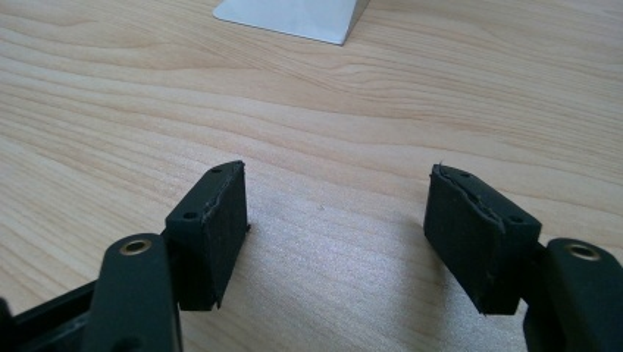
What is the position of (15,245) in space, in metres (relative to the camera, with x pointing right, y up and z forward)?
(-0.094, -0.022, 0.101)

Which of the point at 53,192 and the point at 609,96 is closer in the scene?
the point at 53,192

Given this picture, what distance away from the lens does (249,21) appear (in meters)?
0.19

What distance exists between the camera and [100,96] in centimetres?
14.5

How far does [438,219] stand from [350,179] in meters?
0.04

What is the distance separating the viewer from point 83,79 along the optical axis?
151 millimetres

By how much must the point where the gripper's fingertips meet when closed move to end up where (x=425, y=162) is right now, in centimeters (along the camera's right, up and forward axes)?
(3.7, 1.2, 1.5)

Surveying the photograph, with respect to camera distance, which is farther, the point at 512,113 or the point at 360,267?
the point at 512,113

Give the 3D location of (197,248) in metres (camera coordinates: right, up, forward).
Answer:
(-0.023, -0.015, 0.065)

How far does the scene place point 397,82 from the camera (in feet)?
0.51

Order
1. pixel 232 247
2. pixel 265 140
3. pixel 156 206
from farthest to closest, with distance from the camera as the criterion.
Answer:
pixel 265 140 → pixel 156 206 → pixel 232 247

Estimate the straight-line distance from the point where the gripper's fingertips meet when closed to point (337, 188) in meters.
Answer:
0.006

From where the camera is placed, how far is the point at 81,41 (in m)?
0.17

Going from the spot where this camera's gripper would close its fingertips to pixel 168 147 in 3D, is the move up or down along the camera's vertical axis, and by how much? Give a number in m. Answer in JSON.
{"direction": "up", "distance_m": 0.018}

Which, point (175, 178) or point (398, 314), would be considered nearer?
point (398, 314)

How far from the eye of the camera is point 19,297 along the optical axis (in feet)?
0.30

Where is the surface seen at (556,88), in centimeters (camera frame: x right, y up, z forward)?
(12.2, 4.3, 15.7)

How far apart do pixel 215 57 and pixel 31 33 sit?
4.14 inches

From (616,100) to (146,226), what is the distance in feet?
0.70

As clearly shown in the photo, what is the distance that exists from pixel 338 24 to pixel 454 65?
0.229 feet

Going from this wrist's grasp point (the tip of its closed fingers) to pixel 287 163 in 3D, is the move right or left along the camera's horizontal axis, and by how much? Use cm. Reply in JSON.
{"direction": "left", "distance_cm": 1.8}

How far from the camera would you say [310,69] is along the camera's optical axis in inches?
6.35

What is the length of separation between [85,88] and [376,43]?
0.488 feet

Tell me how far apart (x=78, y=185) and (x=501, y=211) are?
13.4cm

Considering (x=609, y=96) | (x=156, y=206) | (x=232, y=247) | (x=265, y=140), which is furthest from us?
(x=609, y=96)

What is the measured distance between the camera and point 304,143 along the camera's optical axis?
131 mm

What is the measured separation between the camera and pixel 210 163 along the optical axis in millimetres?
123
